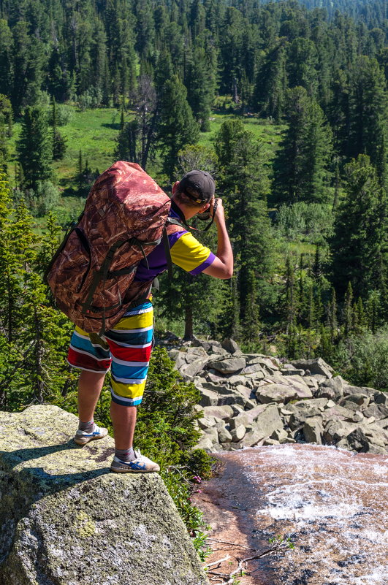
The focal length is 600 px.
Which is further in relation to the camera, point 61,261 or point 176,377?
point 176,377

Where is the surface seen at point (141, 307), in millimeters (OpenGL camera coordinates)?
(-329, -96, -3748)

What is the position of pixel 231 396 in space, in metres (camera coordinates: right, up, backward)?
(0.89, -2.46, -14.10)

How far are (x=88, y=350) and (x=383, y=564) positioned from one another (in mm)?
3745

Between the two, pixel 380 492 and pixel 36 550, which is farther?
pixel 380 492

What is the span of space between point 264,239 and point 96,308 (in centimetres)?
3630

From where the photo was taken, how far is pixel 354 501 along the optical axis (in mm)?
7316

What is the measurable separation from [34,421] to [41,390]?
4.08 meters

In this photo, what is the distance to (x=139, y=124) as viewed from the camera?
244 feet

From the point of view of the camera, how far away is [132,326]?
3734 mm

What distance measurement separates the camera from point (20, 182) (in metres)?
60.7

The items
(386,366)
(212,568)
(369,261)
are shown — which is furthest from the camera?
(369,261)

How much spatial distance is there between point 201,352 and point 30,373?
40.6ft

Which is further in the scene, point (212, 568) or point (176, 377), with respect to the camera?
point (176, 377)

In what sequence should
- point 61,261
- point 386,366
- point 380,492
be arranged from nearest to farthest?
point 61,261, point 380,492, point 386,366

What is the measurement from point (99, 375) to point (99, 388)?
15 cm

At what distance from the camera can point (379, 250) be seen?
41.8 metres

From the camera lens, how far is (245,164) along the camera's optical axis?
40406 mm

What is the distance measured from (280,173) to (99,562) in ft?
218

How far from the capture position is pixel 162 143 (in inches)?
2694

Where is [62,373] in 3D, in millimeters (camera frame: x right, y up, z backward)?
(-2056, -1268, -9367)

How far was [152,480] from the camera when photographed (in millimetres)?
4051

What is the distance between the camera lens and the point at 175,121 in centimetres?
6581
